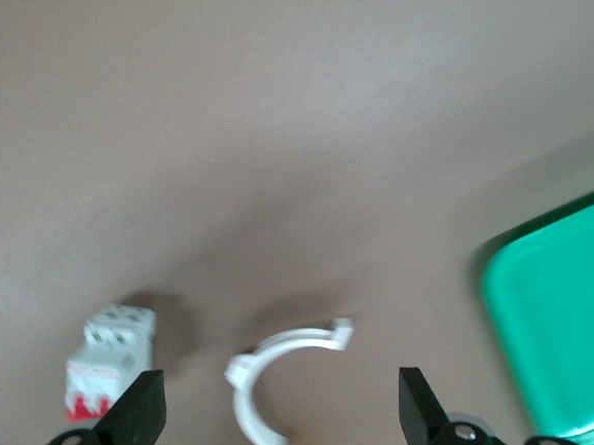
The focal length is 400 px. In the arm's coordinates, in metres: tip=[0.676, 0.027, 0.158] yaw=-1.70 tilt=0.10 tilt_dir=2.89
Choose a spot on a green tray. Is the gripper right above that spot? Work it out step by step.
Green tray: pixel (558, 286)
Spot straight below the gripper: (296, 258)
Gap right in the picture: about 0.221 m
Gap up in the picture: about -0.028 m
Picture right, in the arm's axes = (cos(yaw), sin(yaw)) = (cos(-1.70), sin(-1.70)) = (-0.129, -0.992)
Picture up, in the arm's axes = (-sin(yaw), cos(yaw)) = (0.992, -0.129)
Move = gap right * picture right + gap up * picture up = 0.221 * (-0.129, -0.992) + (-0.028) * (0.992, -0.129) = (-0.056, -0.216) m
New position = tip + move = (0.676, 0.027) + (-0.056, -0.216) = (0.620, -0.189) m
Length of the move = sqrt((-0.056)^2 + (-0.216)^2) = 0.223 m
Lined up (within 0.02 m)? 0.223 >= 0.02, so no
